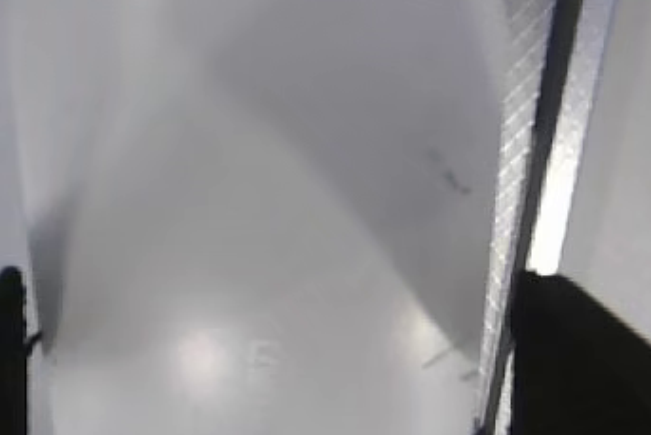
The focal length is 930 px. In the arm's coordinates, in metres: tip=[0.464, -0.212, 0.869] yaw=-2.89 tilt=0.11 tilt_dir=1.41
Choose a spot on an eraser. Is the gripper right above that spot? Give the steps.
Eraser: at (259, 253)
Where the gripper would land: (265, 306)
Error right in the picture ~ -0.001 m
Error up in the picture ~ 0.008 m
Picture right, in the arm's axes = (cos(yaw), sin(yaw)) = (cos(-2.89), sin(-2.89)) = (-0.969, -0.249)
Picture up, in the arm's axes = (-sin(yaw), cos(yaw)) = (0.249, -0.969)
Move = error right * picture right + error up * picture up = -0.001 * (-0.969, -0.249) + 0.008 * (0.249, -0.969) = (0.003, -0.008) m
Goal = tip + move = (0.464, -0.212) + (0.003, -0.008) = (0.467, -0.220) m
Length of the move = sqrt(0.003**2 + (-0.008)**2) = 0.009 m
Lined up (within 0.02 m)? 0.009 < 0.02, so yes
